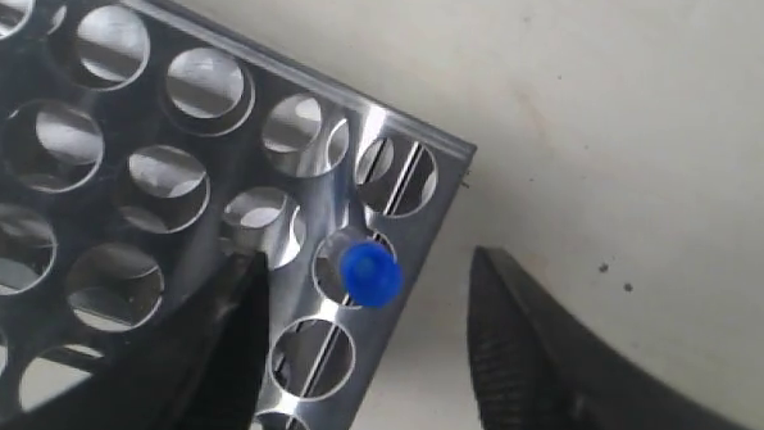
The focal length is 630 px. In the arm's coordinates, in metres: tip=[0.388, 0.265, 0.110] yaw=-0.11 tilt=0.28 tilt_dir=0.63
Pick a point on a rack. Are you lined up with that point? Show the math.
Rack: at (159, 100)
Where the gripper would land: (360, 270)
Gap right in the image: about -0.042 m
Gap up in the image: about 0.031 m
Image right, in the arm's axes = (cos(yaw), sin(yaw)) = (cos(-0.11), sin(-0.11)) = (0.994, -0.110)
Image up, in the arm's axes = (-sin(yaw), cos(yaw)) = (0.110, 0.994)
Move = gap right * image right + gap up * image up = -0.042 * (0.994, -0.110) + 0.031 * (0.110, 0.994) = (-0.038, 0.035) m
New position = tip + move = (0.388, 0.265) + (-0.038, 0.035) = (0.350, 0.300) m
Distance to move = sqrt((-0.038)^2 + 0.035^2) = 0.052 m
Lined up (within 0.02 m)? 0.052 >= 0.02, so no
